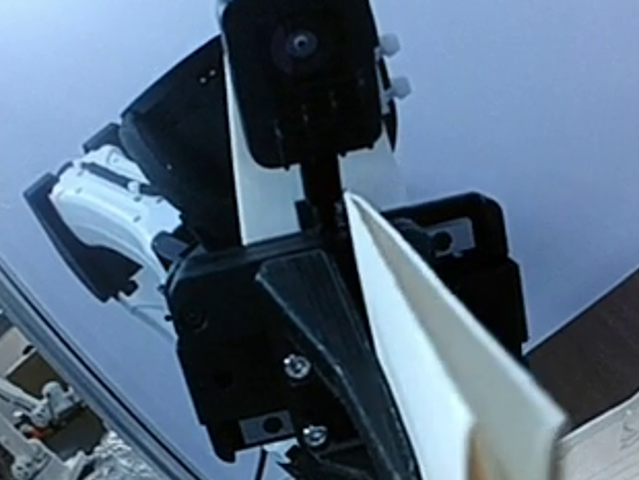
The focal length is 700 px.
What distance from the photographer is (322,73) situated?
16.8 centimetres

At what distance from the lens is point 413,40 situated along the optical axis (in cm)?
69.0

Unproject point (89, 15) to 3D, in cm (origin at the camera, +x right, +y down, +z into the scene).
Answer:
(-24.4, -23.3, 68.4)

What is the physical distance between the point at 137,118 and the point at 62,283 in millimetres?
571

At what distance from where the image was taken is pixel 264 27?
16.0 cm

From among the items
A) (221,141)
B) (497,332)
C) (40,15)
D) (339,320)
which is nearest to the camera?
(339,320)

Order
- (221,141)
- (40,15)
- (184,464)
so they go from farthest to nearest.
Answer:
1. (184,464)
2. (40,15)
3. (221,141)

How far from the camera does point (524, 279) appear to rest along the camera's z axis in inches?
29.99

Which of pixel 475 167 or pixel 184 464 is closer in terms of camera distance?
pixel 475 167

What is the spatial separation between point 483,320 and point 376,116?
2.94 inches

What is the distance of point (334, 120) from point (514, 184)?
594 mm

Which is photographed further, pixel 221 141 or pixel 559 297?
pixel 559 297

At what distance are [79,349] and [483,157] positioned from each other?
511 mm

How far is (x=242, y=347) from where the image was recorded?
19.4 centimetres

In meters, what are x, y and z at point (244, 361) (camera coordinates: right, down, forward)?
(-0.022, 0.034, 0.197)

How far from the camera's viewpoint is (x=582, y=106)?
27.96 inches

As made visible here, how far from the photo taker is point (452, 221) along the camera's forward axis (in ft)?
0.67

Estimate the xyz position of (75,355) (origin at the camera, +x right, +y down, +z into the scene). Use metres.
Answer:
(-0.292, 0.137, 0.795)

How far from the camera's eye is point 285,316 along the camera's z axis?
16.7 cm

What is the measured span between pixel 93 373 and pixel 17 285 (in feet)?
0.46

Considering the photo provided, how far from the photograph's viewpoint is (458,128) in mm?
715

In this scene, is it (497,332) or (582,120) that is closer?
(497,332)

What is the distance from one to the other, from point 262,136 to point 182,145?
8.6 cm
